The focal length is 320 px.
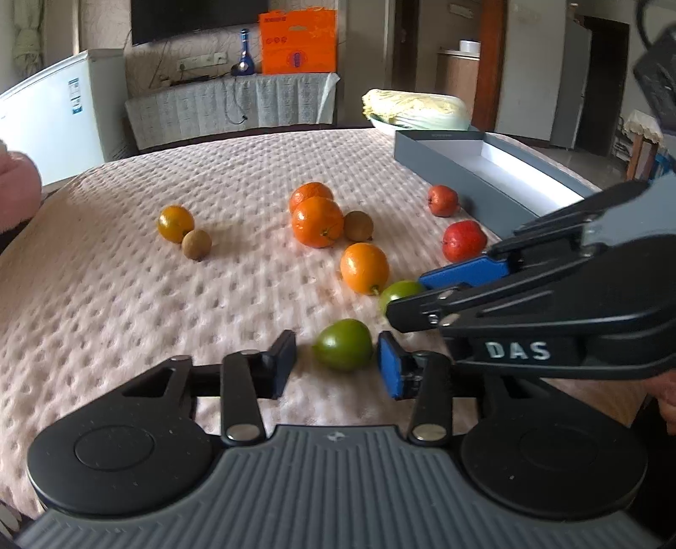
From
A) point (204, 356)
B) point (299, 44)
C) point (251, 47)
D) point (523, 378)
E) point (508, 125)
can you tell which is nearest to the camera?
point (523, 378)

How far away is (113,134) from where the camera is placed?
4.467ft

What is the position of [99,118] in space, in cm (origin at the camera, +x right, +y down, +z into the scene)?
(-125.9, -78.0, 118.2)

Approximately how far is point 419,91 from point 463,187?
11.638 feet

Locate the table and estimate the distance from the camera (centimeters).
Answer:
[126,295], 19.8 centimeters

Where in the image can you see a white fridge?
[55, 118]

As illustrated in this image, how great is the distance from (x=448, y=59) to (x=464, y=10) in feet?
2.535

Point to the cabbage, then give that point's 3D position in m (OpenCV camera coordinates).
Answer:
[416,110], at (0.136, -0.267, 0.486)

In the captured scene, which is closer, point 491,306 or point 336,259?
point 491,306

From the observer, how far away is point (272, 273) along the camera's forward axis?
22.3 centimetres

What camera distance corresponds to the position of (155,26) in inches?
51.90

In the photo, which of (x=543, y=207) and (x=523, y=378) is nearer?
(x=523, y=378)

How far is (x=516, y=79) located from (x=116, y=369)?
3.086m

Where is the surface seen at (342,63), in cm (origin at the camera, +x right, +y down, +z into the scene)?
(3.5, -135.7, 182.2)

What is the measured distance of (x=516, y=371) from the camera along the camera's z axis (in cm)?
7.4

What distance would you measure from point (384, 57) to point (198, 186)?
2065 mm

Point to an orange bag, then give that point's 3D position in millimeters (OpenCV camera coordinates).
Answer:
[298,42], at (-209, -1192, 1376)

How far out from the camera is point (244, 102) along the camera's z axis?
1520mm

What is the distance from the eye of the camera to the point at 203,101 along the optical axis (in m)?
1.459

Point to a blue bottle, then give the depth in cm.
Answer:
(244,55), 156.2 cm

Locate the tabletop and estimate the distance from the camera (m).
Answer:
[169, 295], 0.200 m

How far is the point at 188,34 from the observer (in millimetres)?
1478

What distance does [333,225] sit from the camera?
236 mm
